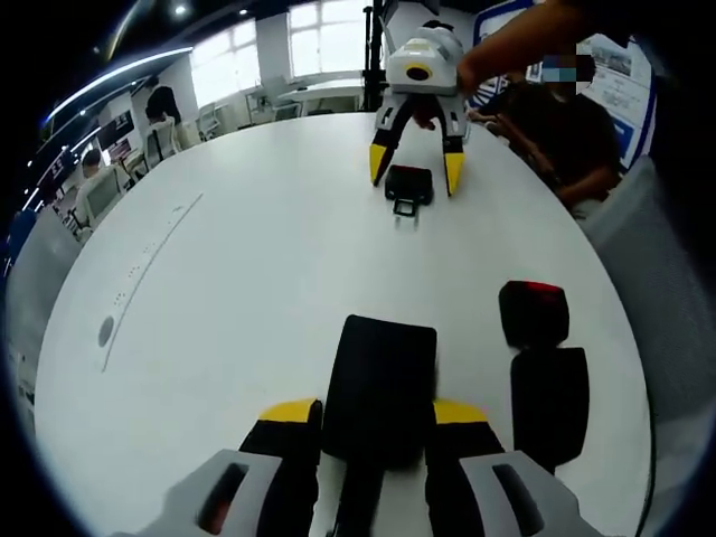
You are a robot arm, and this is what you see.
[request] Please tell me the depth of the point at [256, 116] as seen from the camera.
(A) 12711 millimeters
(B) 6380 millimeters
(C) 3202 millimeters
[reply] (C)
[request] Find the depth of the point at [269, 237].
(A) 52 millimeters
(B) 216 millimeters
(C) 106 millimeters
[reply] (B)
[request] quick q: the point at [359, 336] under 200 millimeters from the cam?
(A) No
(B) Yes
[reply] (B)
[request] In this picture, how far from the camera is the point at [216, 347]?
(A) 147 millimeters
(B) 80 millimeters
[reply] (A)
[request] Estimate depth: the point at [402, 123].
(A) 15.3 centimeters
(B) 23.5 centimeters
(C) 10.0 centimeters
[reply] (B)
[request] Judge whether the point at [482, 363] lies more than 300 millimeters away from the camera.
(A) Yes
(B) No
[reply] (B)
